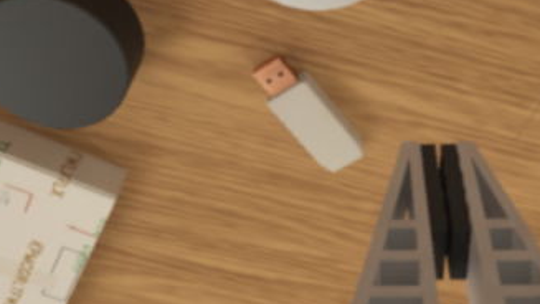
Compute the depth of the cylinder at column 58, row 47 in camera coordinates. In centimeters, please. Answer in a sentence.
The cylinder at column 58, row 47 is at a depth of 26.0 cm.
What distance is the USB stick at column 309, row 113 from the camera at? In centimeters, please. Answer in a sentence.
The depth of the USB stick at column 309, row 113 is 28.3 cm.
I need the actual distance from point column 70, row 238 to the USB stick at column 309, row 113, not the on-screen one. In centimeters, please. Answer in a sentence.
As the crow flies, point column 70, row 238 to the USB stick at column 309, row 113 is 11.2 cm.
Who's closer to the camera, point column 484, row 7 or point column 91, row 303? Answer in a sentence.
Of point column 484, row 7 and point column 91, row 303, the one in front from the camera's view is point column 484, row 7.
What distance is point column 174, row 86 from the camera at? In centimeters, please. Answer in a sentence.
The camera sees point column 174, row 86 at a depth of 29.2 cm.
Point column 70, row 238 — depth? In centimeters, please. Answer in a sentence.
The range from the camera to point column 70, row 238 is 32.1 cm.
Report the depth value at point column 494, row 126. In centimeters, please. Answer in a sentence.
The distance between the lens and point column 494, row 126 is 28.7 cm.
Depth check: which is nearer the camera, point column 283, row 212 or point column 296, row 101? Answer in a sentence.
Of point column 283, row 212 and point column 296, row 101, the camera is closer to point column 296, row 101.
